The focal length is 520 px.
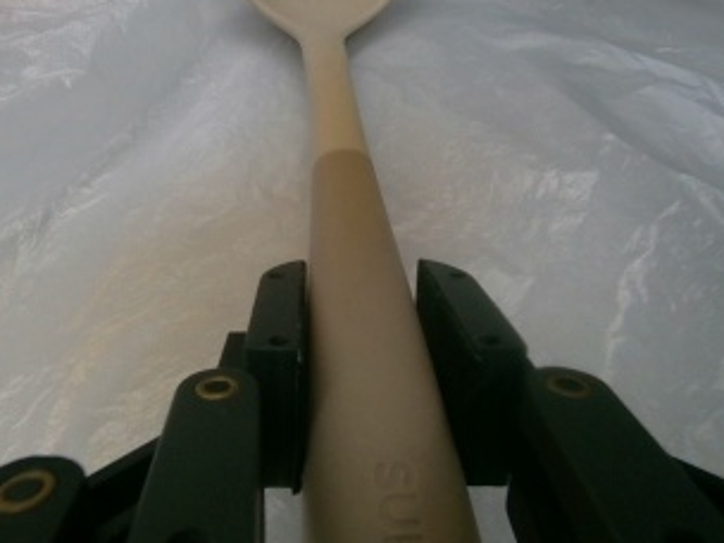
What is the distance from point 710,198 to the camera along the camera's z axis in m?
0.17

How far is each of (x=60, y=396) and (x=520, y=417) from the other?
0.360 ft

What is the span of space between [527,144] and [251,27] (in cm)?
13.6

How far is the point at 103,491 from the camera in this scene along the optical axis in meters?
0.06

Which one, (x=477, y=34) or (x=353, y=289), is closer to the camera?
(x=353, y=289)

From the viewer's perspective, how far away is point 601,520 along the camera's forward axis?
5.2cm

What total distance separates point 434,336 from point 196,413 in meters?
0.04

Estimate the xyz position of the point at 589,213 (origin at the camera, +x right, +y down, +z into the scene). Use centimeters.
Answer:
(6.9, -1.8, 16.6)

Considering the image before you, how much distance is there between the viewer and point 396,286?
0.10 meters

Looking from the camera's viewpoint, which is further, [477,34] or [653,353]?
[477,34]

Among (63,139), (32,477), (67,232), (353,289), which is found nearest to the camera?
(32,477)

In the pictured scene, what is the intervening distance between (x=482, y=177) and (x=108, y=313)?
12.5cm

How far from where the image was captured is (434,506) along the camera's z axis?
2.54 inches

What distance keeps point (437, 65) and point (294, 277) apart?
0.493 feet

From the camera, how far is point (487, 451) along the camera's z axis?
0.253 feet

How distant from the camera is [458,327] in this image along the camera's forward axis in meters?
0.08

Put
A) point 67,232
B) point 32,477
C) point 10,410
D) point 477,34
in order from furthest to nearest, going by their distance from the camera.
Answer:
point 477,34 → point 67,232 → point 10,410 → point 32,477

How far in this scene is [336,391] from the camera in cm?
7.8

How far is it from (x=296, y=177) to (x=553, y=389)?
122 millimetres

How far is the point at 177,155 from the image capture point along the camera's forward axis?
0.590ft

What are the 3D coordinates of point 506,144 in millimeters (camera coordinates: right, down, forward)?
(50, -45, 188)

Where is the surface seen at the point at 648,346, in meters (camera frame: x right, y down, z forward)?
(0.072, 0.019, 0.137)

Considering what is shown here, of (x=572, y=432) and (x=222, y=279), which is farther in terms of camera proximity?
(x=222, y=279)
